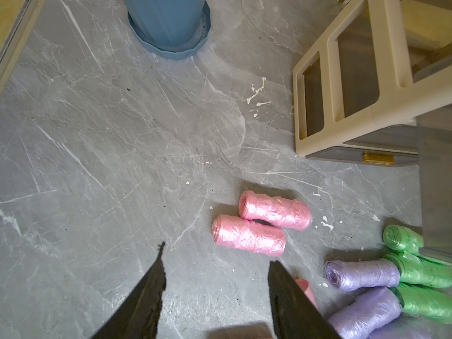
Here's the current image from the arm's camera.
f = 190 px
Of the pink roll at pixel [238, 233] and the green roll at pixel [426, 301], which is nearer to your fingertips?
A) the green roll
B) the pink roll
B) the pink roll

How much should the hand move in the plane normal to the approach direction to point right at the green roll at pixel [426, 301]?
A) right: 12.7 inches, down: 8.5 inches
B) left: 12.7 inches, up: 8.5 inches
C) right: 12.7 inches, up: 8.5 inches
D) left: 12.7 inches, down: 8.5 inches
A) right: 12.7 inches, down: 8.5 inches

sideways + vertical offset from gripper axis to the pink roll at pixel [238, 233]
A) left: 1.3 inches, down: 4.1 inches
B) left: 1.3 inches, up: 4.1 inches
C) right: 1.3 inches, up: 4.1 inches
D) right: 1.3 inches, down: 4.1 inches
D) right: 1.3 inches, down: 4.1 inches

